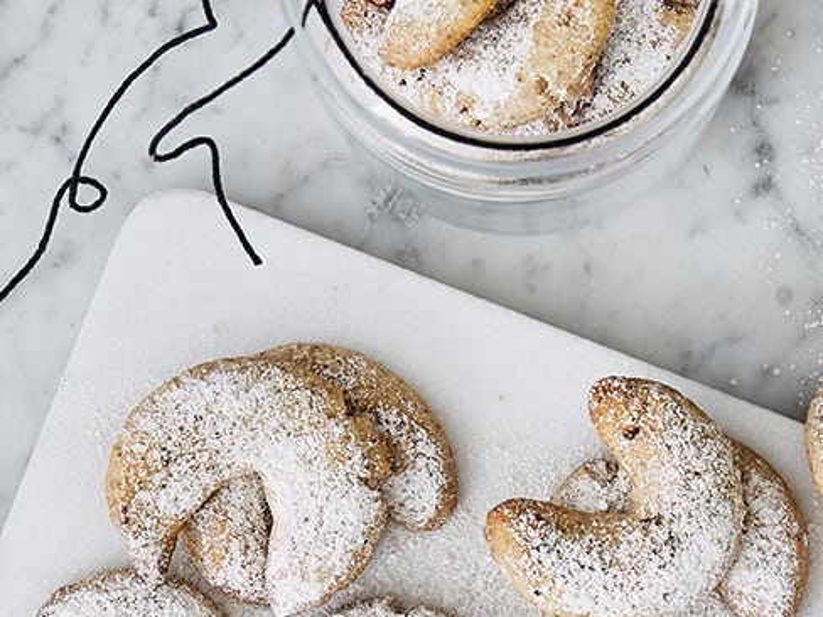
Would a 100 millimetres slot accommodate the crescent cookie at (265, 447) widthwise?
yes

